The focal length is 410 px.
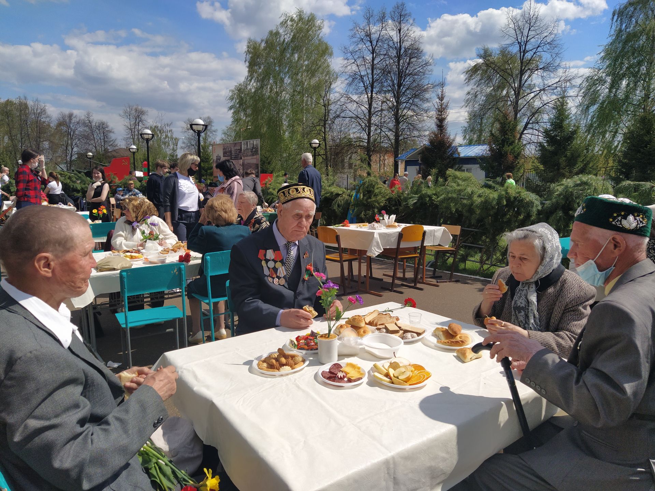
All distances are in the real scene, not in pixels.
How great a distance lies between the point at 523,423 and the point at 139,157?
56537 millimetres

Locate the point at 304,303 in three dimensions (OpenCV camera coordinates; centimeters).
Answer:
(-16, 40, 284)

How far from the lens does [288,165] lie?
97.7 ft

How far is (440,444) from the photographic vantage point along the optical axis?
137 centimetres

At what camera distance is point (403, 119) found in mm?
26516

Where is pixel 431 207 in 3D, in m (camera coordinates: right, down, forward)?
(2.49, -0.92, 9.85)

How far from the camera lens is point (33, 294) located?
1214 mm

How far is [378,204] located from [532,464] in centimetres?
952

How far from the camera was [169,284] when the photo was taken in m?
4.07

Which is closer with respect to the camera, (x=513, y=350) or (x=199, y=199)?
(x=513, y=350)

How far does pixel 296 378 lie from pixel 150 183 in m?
6.58

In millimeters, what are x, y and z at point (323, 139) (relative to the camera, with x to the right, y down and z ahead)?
(-305, -7549, 29453)

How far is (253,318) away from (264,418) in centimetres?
117

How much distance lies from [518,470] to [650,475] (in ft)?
1.33

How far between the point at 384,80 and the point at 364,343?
2667 centimetres

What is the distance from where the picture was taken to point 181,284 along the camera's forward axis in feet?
13.6

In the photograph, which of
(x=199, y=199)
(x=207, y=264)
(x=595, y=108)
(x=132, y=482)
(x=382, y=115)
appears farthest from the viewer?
(x=382, y=115)

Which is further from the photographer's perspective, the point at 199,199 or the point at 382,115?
the point at 382,115

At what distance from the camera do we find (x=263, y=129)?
30.0 m

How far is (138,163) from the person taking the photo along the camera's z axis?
161 feet

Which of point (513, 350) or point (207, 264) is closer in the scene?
point (513, 350)

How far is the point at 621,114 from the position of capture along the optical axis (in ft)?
56.1

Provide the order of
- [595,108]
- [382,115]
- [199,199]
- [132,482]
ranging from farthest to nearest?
1. [382,115]
2. [595,108]
3. [199,199]
4. [132,482]
